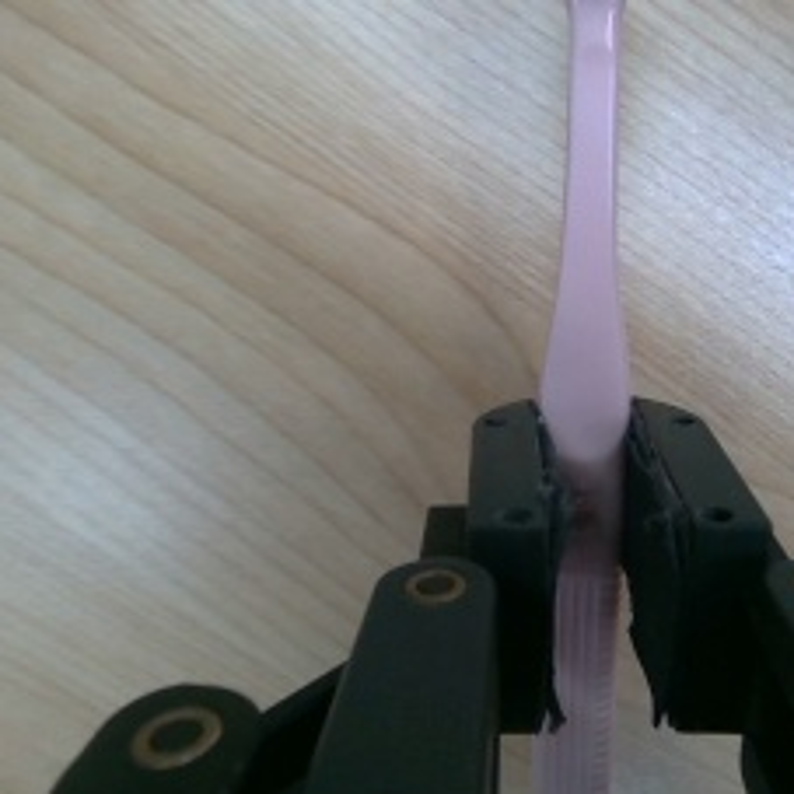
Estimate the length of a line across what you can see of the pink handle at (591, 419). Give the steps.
Physical span ≈ 1.0 cm
Edge pixels: (547, 419), (627, 420)
Span in pixels = √((627 − 547)² + (420 − 419)²) = 80 px
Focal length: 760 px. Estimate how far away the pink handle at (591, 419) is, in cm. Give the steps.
Depth = focal length × physical span ÷ span in pixels = 760 × 1.0 ÷ 80 = 9.5 cm
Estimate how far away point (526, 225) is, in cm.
13.6
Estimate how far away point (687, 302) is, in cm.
13.4
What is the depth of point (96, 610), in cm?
15.5
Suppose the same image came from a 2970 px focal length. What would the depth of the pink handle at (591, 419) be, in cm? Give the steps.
Depth = focal length × physical span ÷ span in pixels = 2970 × 1.0 ÷ 80 = 37.1 cm
